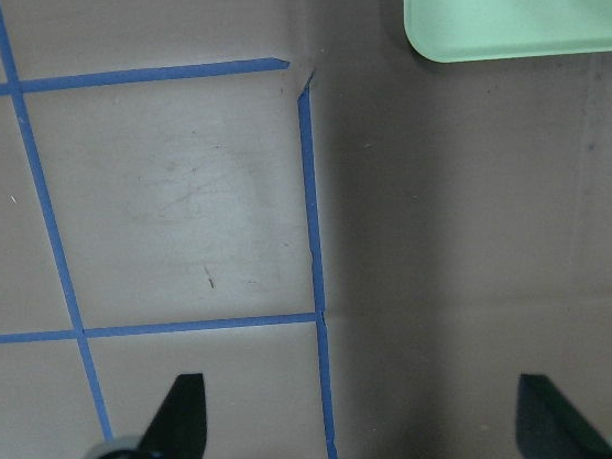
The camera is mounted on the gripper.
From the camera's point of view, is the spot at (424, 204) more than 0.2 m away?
yep
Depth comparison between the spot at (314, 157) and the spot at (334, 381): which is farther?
spot at (334, 381)
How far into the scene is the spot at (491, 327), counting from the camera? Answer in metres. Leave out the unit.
0.504
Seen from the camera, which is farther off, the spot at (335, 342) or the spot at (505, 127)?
spot at (335, 342)
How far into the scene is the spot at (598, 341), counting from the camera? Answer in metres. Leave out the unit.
0.509
